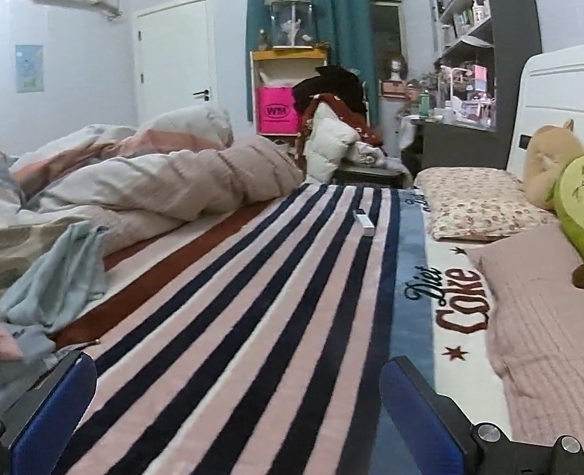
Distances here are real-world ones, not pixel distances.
Q1. Give me the direct distance from the spot at pixel column 355, row 50 to the spot at pixel column 276, row 227. A rough figure will do. Reply in plain English.
A1. Roughly 2.3 m in a straight line.

Q2. Distance, the spot at pixel column 343, row 334 to the spot at pixel column 189, row 46? A rough figure will do. Reply in plain English.
A2. The distance is about 3.3 m.

Q3. Please tell me the depth of the spot at pixel column 173, row 95 as seen from the camera. A rough figure will do. Reply in plain English.
A3. About 3.2 m.

